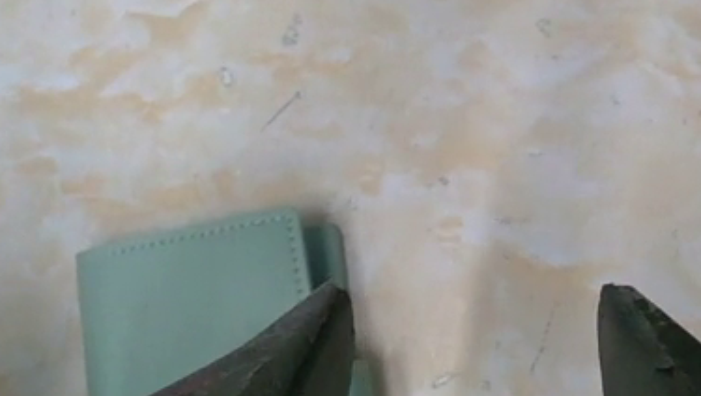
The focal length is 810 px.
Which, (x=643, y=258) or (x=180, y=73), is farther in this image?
(x=180, y=73)

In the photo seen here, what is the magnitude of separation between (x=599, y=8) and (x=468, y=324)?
0.331 ft

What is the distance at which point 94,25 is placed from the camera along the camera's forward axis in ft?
0.925

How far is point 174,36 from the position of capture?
273mm

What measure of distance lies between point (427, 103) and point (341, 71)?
29 millimetres

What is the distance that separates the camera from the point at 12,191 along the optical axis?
285mm

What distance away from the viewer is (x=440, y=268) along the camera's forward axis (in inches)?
9.36

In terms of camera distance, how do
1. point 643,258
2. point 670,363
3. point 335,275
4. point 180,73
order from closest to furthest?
point 670,363, point 643,258, point 335,275, point 180,73

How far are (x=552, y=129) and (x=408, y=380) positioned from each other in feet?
0.277

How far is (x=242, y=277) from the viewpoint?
0.785 feet

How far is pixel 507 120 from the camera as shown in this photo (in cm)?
23.6

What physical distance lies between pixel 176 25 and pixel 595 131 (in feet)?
0.454

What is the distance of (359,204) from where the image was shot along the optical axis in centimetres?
24.7

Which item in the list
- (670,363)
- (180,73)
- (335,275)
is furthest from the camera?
(180,73)

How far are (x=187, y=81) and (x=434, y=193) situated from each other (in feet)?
0.290

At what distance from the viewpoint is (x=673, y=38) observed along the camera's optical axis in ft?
0.731

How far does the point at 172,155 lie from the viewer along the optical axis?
268 millimetres

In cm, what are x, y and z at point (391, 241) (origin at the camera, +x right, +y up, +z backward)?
(1.3, -1.3, -24.3)

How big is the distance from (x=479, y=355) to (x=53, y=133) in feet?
0.512

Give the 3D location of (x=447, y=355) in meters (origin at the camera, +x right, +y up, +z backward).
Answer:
(0.029, -0.046, -0.235)

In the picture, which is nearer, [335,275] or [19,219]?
[335,275]

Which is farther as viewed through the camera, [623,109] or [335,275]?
[335,275]

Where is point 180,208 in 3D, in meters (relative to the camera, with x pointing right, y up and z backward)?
(-0.051, -0.003, -0.266)
